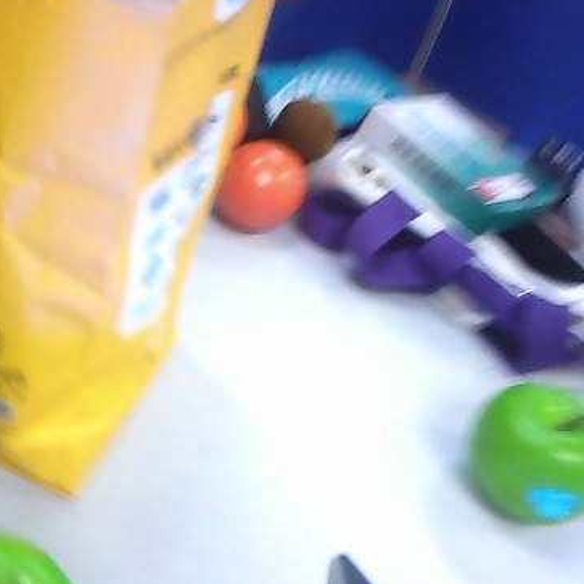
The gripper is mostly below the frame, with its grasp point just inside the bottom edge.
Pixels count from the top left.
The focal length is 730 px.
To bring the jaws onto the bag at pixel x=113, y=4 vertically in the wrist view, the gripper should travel 4.2 cm up.
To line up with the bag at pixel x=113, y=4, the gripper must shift left.
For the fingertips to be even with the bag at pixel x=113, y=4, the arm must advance 17.4 cm.
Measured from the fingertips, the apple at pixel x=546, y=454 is 38.4 cm away.
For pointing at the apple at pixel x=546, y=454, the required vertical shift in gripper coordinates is down.
